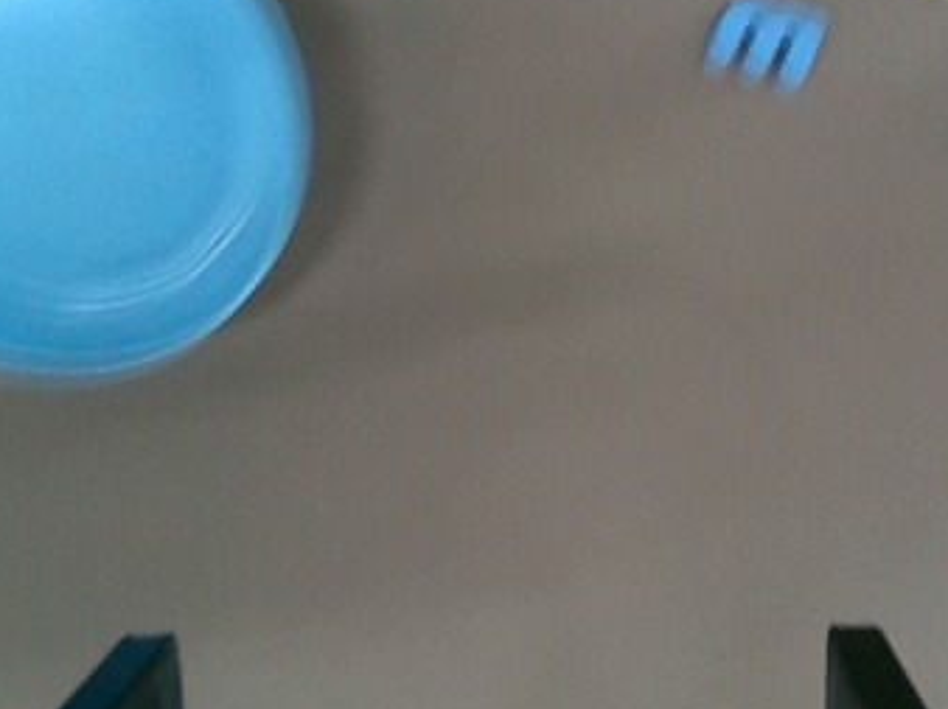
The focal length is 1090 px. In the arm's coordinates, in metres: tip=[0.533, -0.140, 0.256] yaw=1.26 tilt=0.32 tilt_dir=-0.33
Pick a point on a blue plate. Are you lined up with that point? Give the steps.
Blue plate: pixel (4, 74)
Where the gripper would land: (551, 126)
Gap right in the picture ≈ -0.197 m
Gap up in the picture ≈ 0.026 m
Picture right, in the arm's axes = (cos(yaw), sin(yaw)) = (cos(1.26), sin(1.26)) = (0.306, 0.952)
Picture up, in the arm's axes = (-sin(yaw), cos(yaw)) = (-0.952, 0.306)
Move = gap right × picture right + gap up × picture up = -0.197 × (0.306, 0.952) + 0.026 × (-0.952, 0.306) = (-0.085, -0.180) m
Goal = tip + move = (0.533, -0.140) + (-0.085, -0.180) = (0.448, -0.320) m
Distance to move = √((-0.085)² + (-0.180)²) = 0.199 m
Lined up (within 0.02 m)? 0.199 ≥ 0.02, so no
